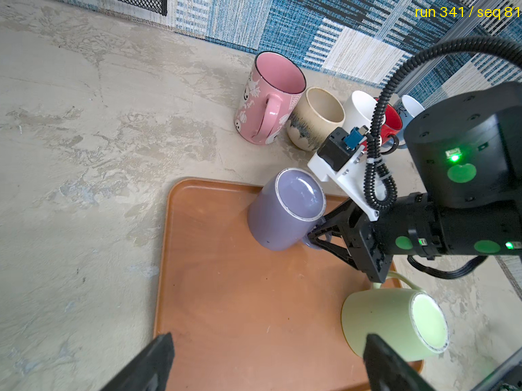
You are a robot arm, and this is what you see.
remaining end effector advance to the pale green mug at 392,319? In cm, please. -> around 11.1cm
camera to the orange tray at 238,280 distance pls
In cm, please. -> around 29.5cm
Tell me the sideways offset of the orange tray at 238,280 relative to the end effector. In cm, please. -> left: 3.7cm
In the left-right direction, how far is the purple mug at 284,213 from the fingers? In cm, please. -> right: 2.1cm
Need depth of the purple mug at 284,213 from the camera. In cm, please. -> around 27.4cm
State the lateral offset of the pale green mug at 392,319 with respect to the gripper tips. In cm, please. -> right: 14.6cm
